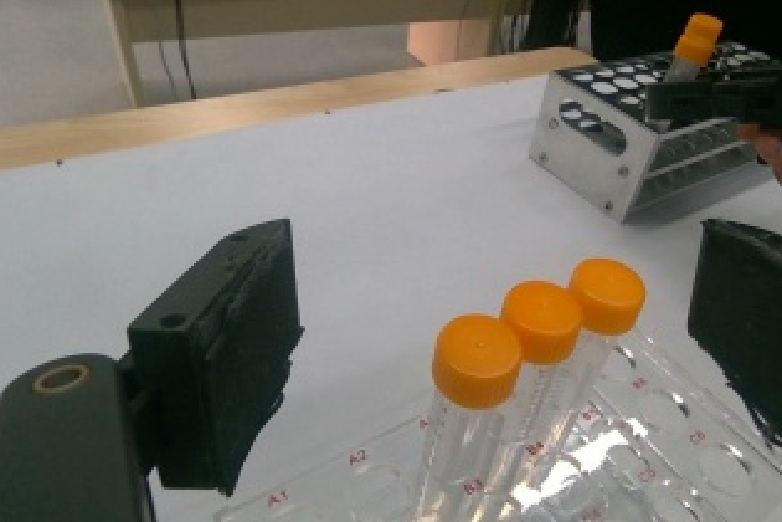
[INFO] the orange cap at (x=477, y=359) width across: 2 cm
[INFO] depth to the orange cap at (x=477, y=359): 12 cm
